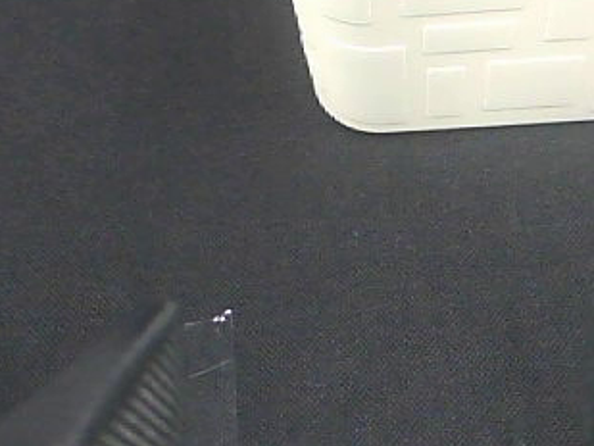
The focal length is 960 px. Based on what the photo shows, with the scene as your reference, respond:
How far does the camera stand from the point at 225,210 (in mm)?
409

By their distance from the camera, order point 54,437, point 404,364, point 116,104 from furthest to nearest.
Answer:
point 116,104
point 404,364
point 54,437

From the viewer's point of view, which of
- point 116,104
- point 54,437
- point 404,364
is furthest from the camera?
point 116,104

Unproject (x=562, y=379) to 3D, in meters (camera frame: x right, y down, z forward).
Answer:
(0.097, 0.057, 0.353)

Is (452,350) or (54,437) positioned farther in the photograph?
(452,350)

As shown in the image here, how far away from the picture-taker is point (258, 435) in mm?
354

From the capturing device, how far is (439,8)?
1.135 ft

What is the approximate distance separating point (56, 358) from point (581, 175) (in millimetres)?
222

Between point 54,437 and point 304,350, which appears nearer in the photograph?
point 54,437

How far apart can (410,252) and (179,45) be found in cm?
16.0

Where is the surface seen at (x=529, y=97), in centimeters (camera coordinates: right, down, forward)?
(9.8, -5.3, 39.6)

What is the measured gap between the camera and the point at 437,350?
36.4cm

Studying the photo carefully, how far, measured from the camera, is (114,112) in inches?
17.46

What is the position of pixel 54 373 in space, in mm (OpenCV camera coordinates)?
(-89, 55, 375)

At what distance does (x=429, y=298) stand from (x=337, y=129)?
0.306 feet

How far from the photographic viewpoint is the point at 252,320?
1.244 feet

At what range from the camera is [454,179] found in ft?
1.33

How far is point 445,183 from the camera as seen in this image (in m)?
0.41

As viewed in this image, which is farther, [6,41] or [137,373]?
[6,41]

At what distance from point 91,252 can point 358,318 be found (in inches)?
4.45

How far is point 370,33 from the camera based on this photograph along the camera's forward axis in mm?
363

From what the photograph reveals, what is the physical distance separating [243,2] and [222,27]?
0.062 feet

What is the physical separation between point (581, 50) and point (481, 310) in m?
0.11
